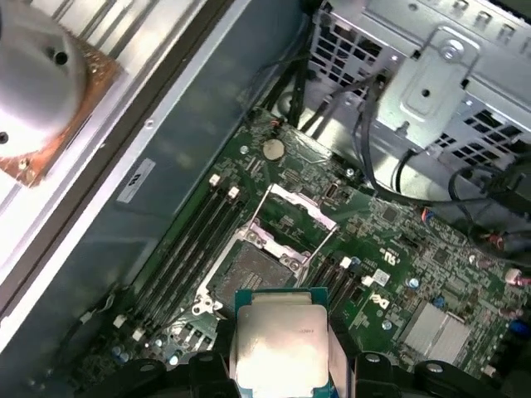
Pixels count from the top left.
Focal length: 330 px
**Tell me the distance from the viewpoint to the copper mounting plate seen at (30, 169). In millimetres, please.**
Roughly 324 millimetres from the viewpoint.

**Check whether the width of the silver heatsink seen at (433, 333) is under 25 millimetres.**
No

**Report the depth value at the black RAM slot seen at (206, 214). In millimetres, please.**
Estimated at 301 millimetres.

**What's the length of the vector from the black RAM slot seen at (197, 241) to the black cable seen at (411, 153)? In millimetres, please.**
Around 218 millimetres.

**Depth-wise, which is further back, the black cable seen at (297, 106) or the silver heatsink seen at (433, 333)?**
The black cable, by depth.

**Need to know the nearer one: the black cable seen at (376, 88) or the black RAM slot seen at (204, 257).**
the black cable

